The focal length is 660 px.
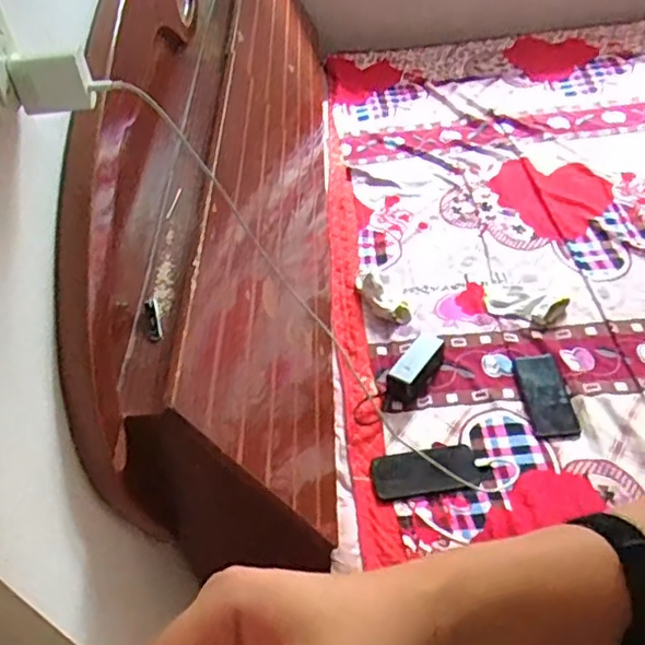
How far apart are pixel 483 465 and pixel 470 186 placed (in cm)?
76.2

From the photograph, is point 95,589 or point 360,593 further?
point 95,589

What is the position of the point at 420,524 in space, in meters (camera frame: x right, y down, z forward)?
(0.146, 0.301, 0.987)

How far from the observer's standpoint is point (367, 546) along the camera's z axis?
3.209 ft

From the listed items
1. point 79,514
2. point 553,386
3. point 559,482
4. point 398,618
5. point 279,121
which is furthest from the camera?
point 279,121

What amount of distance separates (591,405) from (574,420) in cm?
4.5

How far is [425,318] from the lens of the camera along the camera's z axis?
1282mm

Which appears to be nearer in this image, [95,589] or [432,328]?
[95,589]

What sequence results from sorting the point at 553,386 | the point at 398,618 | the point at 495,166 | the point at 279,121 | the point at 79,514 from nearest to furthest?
the point at 398,618 < the point at 79,514 < the point at 553,386 < the point at 279,121 < the point at 495,166

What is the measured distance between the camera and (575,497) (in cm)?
101.0

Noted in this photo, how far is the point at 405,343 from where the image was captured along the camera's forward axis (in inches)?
49.18

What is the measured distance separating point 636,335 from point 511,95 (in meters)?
0.90

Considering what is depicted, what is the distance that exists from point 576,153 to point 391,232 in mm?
531

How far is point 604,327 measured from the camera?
122.9cm

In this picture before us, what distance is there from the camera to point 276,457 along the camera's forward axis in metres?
1.06

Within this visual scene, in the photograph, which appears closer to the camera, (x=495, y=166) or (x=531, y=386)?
(x=531, y=386)

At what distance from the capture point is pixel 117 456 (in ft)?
2.31

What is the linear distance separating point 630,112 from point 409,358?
1.06m

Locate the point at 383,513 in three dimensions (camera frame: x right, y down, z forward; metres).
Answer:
(0.092, 0.290, 1.006)

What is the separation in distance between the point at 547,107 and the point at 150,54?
3.731ft

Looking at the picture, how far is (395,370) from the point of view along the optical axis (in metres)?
1.14

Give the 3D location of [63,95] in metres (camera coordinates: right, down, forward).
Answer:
(-0.236, -0.207, 0.603)

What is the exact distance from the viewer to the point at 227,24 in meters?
1.50
